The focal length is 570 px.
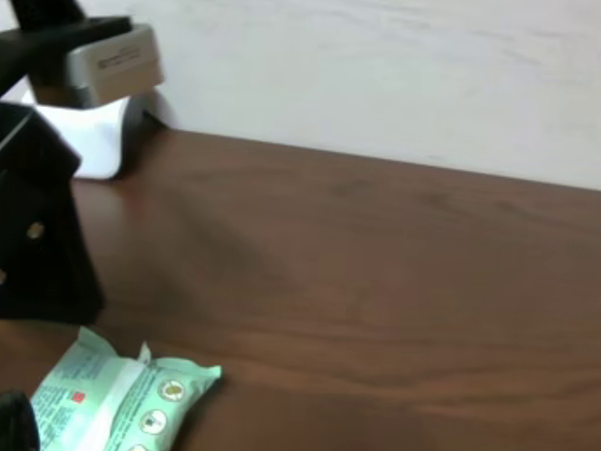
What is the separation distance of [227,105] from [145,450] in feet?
1.383

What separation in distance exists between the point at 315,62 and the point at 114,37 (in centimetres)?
38.2

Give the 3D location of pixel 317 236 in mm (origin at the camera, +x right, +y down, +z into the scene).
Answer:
(14, 9, 460)

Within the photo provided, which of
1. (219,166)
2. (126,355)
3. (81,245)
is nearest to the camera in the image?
(81,245)

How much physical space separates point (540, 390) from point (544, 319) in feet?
0.252

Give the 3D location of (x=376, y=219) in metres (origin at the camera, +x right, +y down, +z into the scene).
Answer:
(0.067, -0.005, 0.496)

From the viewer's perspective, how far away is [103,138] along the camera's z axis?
1.571 feet

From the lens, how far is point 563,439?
30.5 cm

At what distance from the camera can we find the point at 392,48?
55.4 centimetres

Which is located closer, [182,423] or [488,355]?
[182,423]

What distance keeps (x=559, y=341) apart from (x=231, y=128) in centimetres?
38.8

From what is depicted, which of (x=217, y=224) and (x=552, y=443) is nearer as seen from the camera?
(x=552, y=443)

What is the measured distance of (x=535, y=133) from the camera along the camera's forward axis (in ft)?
1.904

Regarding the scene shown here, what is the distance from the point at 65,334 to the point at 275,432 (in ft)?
0.457

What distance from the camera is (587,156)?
58.6cm

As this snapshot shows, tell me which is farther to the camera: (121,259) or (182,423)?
(121,259)

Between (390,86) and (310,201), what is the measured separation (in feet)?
0.519

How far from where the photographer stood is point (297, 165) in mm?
572

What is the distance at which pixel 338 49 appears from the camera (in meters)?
0.560

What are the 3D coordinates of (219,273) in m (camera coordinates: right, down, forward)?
(-0.057, 0.034, 0.403)

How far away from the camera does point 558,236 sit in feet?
1.656

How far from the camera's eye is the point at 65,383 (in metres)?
0.271

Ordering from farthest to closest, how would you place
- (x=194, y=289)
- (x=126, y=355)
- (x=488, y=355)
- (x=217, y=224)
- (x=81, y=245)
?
(x=217, y=224), (x=194, y=289), (x=488, y=355), (x=126, y=355), (x=81, y=245)
